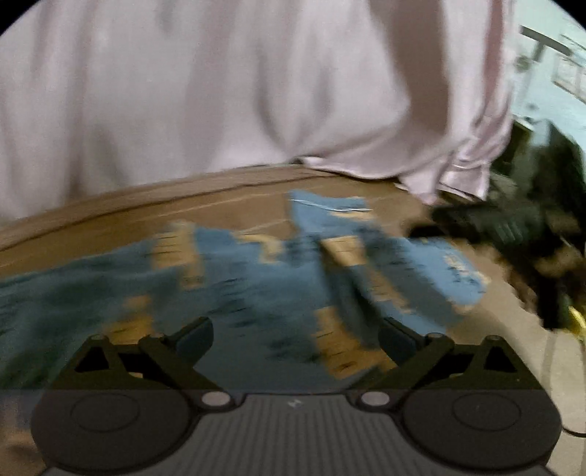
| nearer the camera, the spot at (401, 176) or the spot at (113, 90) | the spot at (113, 90) |
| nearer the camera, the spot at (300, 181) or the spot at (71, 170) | the spot at (71, 170) |
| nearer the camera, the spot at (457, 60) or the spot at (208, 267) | the spot at (208, 267) |
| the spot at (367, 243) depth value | 31.6 centimeters |
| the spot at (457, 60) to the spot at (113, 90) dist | 56.2 centimeters |
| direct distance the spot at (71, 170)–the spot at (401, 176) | 61.4 centimeters |
